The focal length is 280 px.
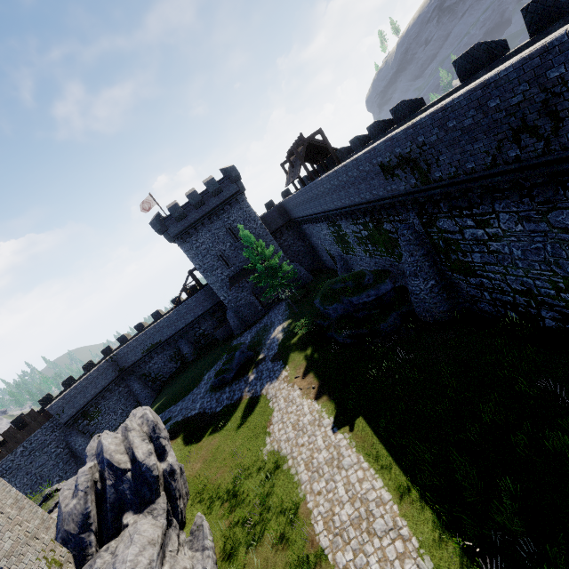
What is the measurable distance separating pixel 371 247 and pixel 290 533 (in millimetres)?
18081

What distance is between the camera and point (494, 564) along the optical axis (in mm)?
7094

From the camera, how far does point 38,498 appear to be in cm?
1773

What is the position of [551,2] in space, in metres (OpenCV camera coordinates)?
(8.15, -8.61, 8.68)

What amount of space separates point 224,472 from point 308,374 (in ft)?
25.0

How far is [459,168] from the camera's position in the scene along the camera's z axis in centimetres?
993

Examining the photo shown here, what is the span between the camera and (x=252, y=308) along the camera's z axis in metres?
36.8

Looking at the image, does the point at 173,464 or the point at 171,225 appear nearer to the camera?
the point at 173,464

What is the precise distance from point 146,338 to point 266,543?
33139mm

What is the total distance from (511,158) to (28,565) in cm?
1915

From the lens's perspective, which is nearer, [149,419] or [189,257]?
[149,419]

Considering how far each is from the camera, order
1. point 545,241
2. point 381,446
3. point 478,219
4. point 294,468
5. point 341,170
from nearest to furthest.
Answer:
1. point 545,241
2. point 478,219
3. point 381,446
4. point 294,468
5. point 341,170

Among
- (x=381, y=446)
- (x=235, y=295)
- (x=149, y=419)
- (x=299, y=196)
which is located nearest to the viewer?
(x=381, y=446)

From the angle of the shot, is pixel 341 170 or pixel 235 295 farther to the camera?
pixel 235 295

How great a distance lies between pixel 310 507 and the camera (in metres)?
11.5

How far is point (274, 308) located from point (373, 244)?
60.3ft

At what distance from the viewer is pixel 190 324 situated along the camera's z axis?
1538 inches

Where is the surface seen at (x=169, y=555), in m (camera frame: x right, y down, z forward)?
(-4.34, 10.21, 10.73)

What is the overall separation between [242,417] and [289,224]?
84.7 ft

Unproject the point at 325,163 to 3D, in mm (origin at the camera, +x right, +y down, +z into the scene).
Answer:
(4421, -12977, 30422)

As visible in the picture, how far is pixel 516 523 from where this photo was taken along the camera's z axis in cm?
778

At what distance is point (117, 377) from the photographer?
37.8 metres

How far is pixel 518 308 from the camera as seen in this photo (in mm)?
12461
